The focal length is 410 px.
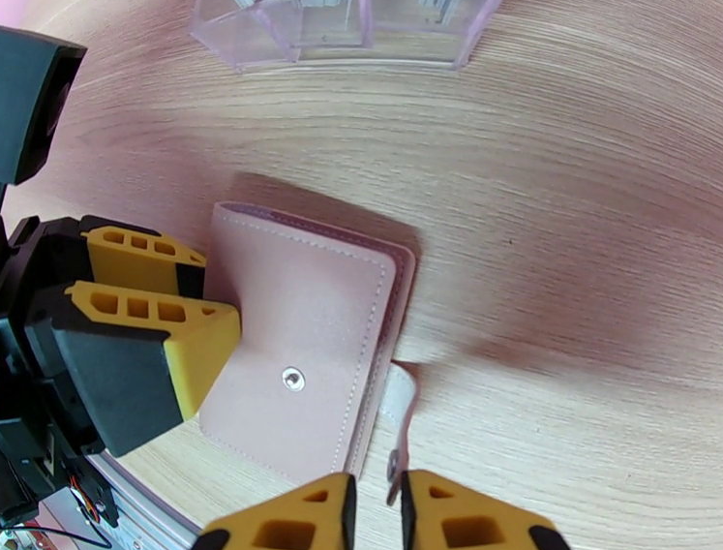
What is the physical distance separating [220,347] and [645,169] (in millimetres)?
152

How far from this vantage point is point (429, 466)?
5.64 inches

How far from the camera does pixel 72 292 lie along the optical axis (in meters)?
0.104

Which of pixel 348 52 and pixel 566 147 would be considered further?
pixel 348 52

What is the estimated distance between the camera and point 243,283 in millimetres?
141

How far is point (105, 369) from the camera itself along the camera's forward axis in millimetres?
99

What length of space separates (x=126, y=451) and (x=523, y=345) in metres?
0.143

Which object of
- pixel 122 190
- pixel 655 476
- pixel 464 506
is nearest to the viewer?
pixel 464 506

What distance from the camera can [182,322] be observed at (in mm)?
126

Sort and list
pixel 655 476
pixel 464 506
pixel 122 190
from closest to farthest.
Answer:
pixel 464 506 < pixel 655 476 < pixel 122 190

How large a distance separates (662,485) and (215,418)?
0.189m

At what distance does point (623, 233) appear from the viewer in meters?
0.105

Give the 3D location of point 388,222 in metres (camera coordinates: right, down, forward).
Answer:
(0.009, -0.017, 0.135)

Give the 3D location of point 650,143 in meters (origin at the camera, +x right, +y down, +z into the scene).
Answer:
(0.089, -0.041, 0.096)

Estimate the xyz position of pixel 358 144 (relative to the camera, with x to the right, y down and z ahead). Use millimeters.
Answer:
(-1, -44, 135)

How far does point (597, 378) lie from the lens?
0.114 meters

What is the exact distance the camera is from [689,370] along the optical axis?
99mm

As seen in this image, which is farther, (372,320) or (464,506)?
(372,320)

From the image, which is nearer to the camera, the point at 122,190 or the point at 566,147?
the point at 566,147

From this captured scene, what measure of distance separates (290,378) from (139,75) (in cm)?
17.8

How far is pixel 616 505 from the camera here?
0.375ft

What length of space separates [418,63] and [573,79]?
0.168ft

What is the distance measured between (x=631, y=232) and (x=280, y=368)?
0.127 meters
